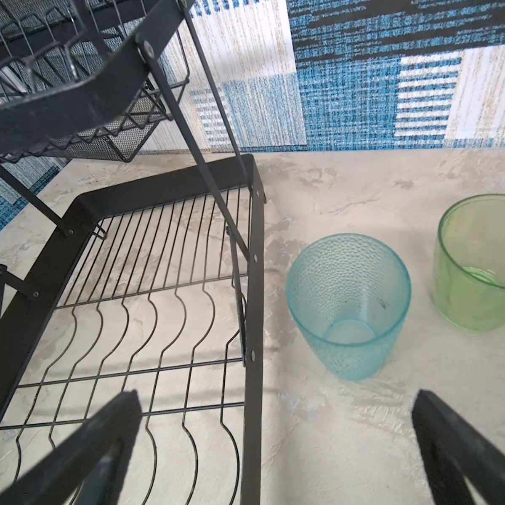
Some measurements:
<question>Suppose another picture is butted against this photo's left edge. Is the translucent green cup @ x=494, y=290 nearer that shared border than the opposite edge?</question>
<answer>no</answer>
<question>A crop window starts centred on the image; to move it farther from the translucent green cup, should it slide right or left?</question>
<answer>left</answer>
